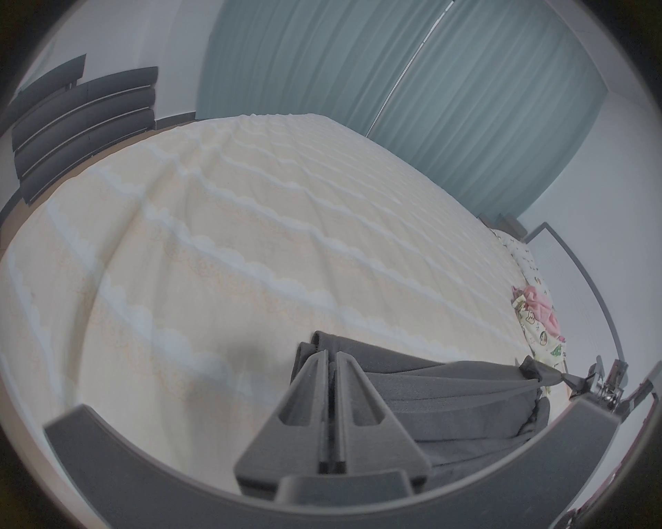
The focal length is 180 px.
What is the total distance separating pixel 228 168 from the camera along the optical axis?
0.698 ft

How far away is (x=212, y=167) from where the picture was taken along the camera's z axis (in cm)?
19.7

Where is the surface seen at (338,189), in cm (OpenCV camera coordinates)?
(1.5, -12.7, 29.4)

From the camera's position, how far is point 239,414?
7.8 centimetres

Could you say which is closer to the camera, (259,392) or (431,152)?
(259,392)

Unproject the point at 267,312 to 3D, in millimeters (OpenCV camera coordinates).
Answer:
(-46, 35, 124)

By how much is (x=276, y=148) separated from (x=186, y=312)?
342mm

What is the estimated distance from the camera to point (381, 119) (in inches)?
42.59

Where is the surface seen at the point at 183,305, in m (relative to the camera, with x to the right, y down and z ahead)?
(-0.100, 0.028, 0.099)

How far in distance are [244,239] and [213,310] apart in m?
0.072

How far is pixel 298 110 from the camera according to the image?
1149mm

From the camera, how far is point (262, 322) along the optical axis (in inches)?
4.66

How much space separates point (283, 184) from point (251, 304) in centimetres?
18.4

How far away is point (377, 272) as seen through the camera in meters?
0.203

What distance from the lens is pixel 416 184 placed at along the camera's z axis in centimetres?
65.2

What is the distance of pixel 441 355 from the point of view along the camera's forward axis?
0.167 meters

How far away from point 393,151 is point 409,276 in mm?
1410

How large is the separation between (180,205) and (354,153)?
1.739 feet

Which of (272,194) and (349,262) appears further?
(272,194)

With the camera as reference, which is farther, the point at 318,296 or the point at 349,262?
the point at 349,262

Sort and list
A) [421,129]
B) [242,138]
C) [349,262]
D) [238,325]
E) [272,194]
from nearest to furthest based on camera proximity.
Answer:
[238,325] → [349,262] → [272,194] → [242,138] → [421,129]

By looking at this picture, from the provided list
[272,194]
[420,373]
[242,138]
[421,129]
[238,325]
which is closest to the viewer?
[238,325]

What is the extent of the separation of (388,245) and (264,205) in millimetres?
174
